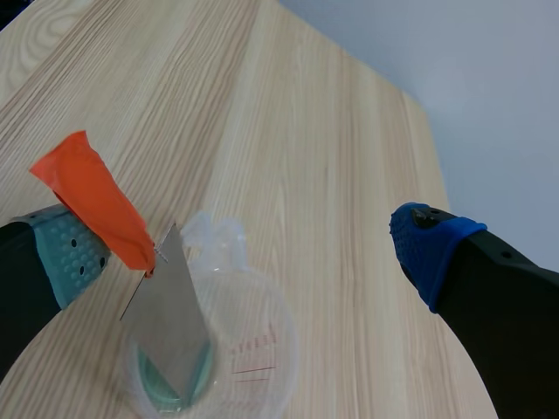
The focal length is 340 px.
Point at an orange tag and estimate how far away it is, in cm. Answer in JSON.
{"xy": [72, 169], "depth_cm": 8.5}
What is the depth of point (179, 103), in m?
0.352
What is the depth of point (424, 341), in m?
0.381
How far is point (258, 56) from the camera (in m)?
0.467
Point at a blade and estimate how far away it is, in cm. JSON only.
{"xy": [162, 318], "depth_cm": 15.3}
